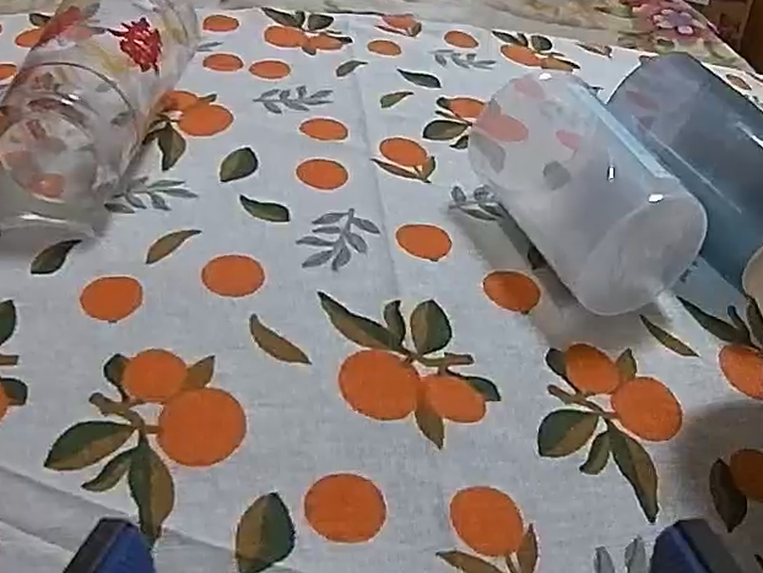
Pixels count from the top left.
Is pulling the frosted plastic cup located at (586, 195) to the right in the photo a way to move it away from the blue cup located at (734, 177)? no
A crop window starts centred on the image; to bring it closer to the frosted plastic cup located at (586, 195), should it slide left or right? right
